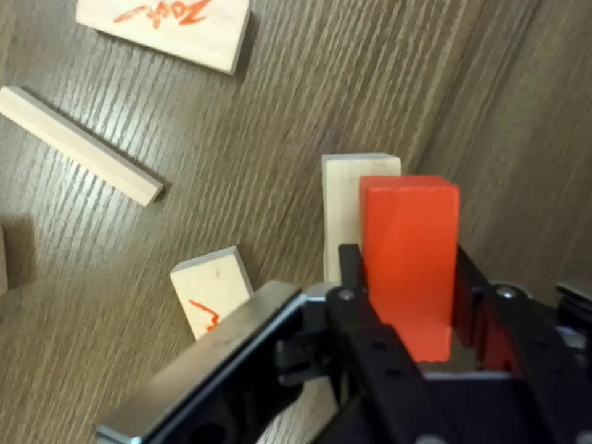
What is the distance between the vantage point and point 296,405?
23.3cm

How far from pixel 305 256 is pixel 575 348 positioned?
12.5 cm

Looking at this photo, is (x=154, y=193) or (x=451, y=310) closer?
(x=451, y=310)

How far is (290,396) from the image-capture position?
0.395 ft

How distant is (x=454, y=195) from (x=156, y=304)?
146mm

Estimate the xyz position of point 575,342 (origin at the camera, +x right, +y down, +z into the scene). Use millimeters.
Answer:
(71, 31, 111)

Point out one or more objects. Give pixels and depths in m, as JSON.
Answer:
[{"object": "pale block", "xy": [342, 209], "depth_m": 0.178}, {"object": "orange block", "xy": [411, 229], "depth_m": 0.148}]

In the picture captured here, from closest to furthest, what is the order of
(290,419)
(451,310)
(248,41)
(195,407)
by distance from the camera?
(195,407), (451,310), (248,41), (290,419)

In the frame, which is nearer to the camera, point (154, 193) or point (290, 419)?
point (154, 193)

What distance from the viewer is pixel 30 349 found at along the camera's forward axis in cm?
22.2

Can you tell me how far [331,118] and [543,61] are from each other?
3.90 inches

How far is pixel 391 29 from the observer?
194 millimetres

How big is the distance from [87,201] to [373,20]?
0.486 feet

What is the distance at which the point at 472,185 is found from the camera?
209mm

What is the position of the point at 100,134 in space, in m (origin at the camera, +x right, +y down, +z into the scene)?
(-0.084, -0.038, 0.202)

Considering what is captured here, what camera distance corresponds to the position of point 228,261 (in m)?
0.197

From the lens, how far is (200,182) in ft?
0.679

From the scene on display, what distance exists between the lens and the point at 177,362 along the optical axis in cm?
9.8
